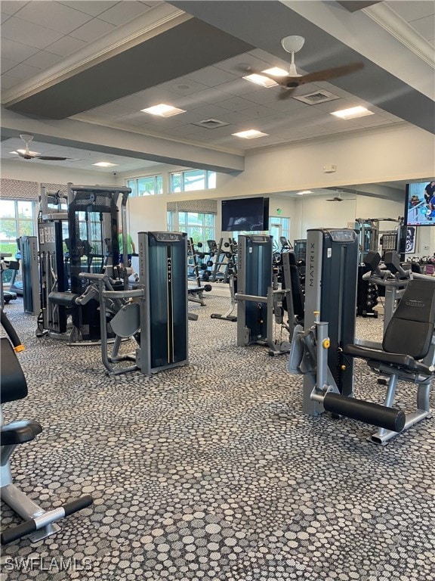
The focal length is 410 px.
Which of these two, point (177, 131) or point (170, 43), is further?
point (177, 131)

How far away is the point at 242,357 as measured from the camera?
4746 millimetres

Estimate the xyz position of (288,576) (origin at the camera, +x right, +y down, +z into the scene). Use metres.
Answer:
(0.28, 1.14, 1.66)

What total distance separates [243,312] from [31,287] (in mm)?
4247

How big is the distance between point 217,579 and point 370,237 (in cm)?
720

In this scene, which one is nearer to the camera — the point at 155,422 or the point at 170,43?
the point at 155,422

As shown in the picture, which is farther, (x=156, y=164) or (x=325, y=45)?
(x=156, y=164)

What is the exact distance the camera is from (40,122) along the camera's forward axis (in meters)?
6.37

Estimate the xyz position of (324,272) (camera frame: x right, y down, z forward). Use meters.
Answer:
(0.79, -0.13, 3.06)

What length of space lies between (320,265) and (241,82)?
11.4 feet

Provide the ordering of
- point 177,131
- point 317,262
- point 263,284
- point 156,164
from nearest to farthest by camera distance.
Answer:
point 317,262 < point 263,284 < point 177,131 < point 156,164

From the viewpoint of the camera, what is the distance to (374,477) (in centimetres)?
236

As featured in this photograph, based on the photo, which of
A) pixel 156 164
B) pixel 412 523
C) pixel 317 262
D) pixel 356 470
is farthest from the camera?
pixel 156 164

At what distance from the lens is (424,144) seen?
22.5 ft

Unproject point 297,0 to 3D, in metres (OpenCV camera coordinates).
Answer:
(0.60, -2.14, 3.07)

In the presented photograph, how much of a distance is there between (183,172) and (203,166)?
77.5 inches

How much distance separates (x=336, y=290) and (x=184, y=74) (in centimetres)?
303

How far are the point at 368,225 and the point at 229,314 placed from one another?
321 centimetres

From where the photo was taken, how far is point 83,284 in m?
5.44

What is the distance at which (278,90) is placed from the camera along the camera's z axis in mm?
5582

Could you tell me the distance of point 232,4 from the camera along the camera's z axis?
2908mm

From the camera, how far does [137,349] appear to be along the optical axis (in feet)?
13.9

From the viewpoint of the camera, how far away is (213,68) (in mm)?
4918
